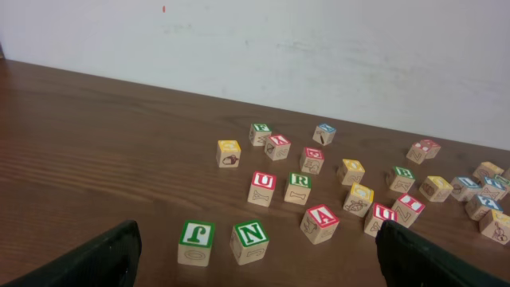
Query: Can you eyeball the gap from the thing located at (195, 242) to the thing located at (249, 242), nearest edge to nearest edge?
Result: About 1.8 cm.
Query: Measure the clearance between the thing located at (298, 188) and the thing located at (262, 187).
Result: About 1.5 cm.
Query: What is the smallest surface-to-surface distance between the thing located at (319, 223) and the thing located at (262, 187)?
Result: About 4.7 cm.
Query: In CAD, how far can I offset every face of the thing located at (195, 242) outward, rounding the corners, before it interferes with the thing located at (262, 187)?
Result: About 7.9 cm.
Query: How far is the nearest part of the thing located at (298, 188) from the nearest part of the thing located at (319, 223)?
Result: About 3.4 cm.
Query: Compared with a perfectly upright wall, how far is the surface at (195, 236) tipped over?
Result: About 89 deg.
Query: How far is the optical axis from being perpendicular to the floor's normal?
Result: About 31 deg.
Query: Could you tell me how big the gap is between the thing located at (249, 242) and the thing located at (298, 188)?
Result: About 8.2 cm.
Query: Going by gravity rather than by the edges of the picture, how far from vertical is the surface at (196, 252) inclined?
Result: About 1 deg.
